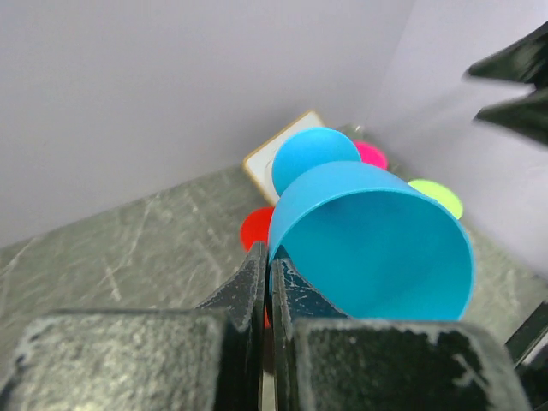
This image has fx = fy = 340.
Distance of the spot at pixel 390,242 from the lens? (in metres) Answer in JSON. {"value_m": 0.179}
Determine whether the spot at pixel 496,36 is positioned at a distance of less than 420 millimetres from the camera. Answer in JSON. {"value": false}
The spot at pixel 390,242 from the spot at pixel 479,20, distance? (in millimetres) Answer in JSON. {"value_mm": 811}
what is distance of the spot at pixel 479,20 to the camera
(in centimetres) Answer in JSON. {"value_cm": 73.8}
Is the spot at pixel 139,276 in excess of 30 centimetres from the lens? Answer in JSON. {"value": true}
